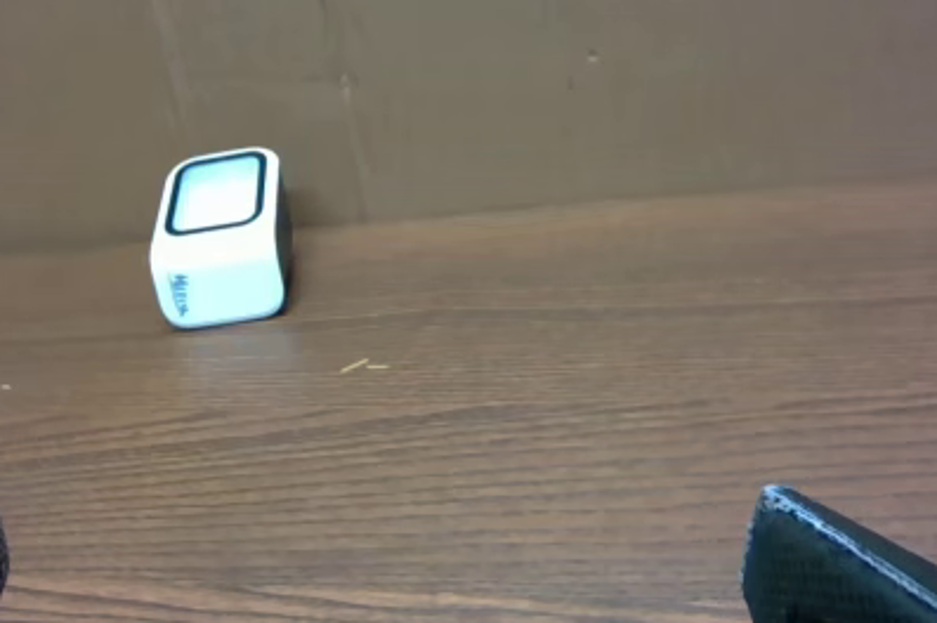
How much distance separates the camera from the scanner at (220, 239) in cm?
=> Roughly 52.2 centimeters
Check whether the scanner at (220, 239) lies right of the TCP.
=> No
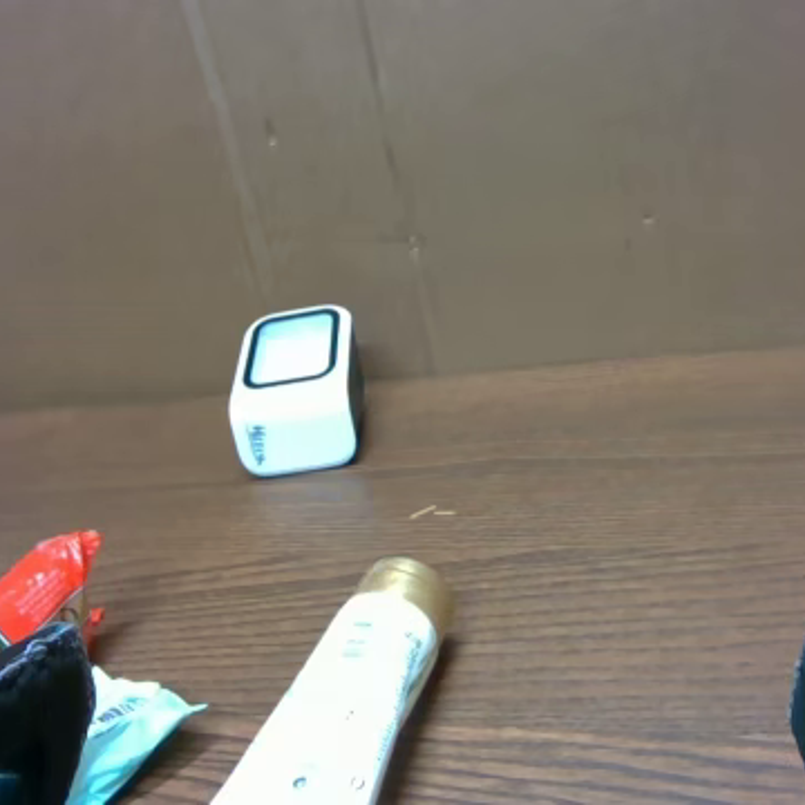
How much distance separates the camera from the long orange packet at (32, 593) in cm?
=> Roughly 35.8 centimeters
Check whether the long orange packet at (32, 593) lies right of the TCP.
=> No
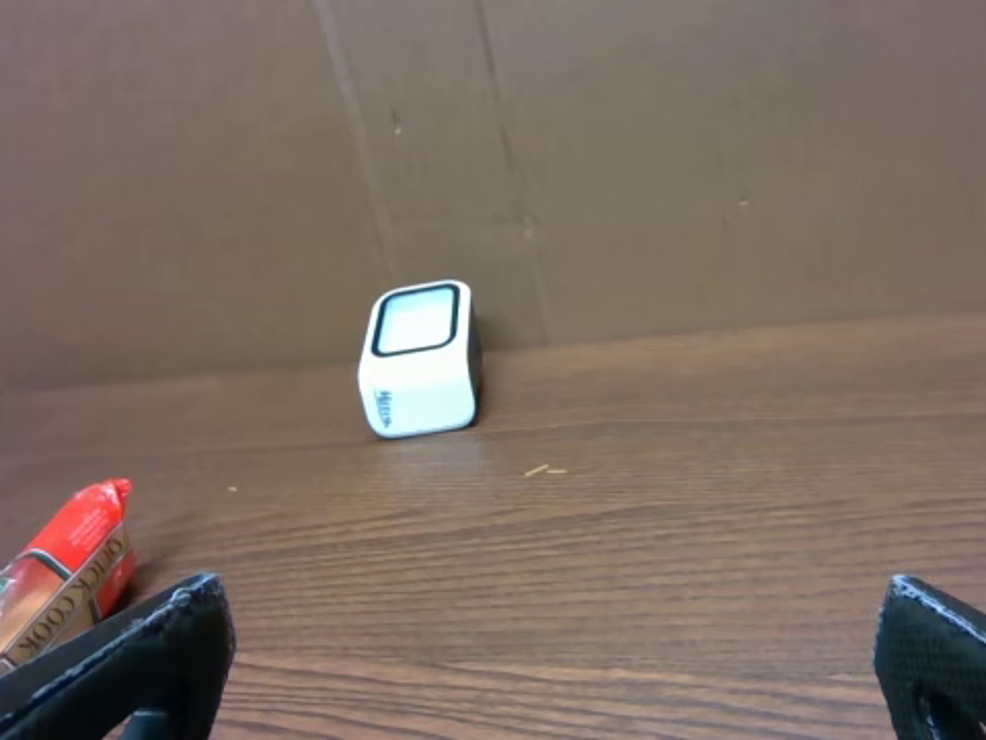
How much distance separates the camera from the white scanner at (418, 358) in cm?
=> Roughly 52.4 centimeters
Check whether the white scanner at (418, 358) lies right of the TCP.
=> No
